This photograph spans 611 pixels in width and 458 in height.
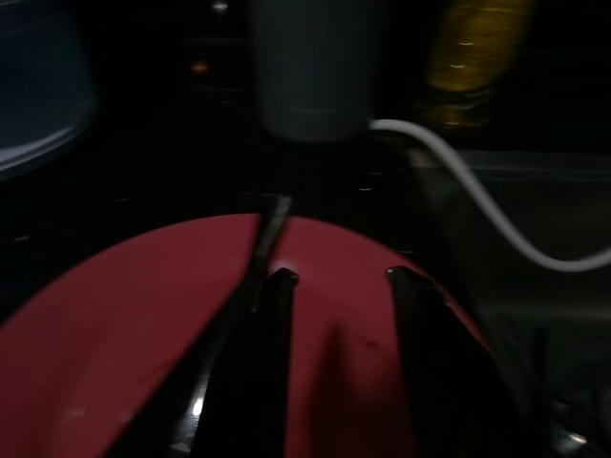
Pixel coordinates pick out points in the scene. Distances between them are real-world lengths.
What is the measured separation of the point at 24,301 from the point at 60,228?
0.192 feet

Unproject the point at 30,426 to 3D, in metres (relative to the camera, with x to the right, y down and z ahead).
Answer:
(-0.110, 0.078, 0.151)

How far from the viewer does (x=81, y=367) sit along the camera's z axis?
170 mm

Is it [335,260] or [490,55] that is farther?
[490,55]

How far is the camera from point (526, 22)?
12.78 inches

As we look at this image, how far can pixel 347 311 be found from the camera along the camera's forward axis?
19.0cm

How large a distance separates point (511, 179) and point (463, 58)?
4.78 inches

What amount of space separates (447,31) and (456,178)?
0.429 feet

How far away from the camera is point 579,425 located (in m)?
0.366

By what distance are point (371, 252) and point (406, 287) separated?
0.371 feet

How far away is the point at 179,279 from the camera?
203 millimetres

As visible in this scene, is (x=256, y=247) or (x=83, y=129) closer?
(x=256, y=247)

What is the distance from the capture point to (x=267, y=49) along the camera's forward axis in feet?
0.932

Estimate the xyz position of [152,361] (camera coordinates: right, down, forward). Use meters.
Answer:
(-0.071, 0.061, 0.175)

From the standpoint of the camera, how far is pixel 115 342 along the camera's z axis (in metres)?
0.179

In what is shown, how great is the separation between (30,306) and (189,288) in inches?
2.81

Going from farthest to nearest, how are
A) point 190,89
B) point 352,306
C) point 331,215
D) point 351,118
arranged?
point 190,89, point 351,118, point 331,215, point 352,306

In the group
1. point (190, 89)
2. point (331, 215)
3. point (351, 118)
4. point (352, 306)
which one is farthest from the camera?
point (190, 89)

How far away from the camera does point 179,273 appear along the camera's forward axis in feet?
0.672

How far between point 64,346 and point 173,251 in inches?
2.62

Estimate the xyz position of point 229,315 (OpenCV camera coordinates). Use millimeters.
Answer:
(-16, 17, 77)

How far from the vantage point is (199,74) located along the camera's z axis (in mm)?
396

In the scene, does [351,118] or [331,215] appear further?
[351,118]
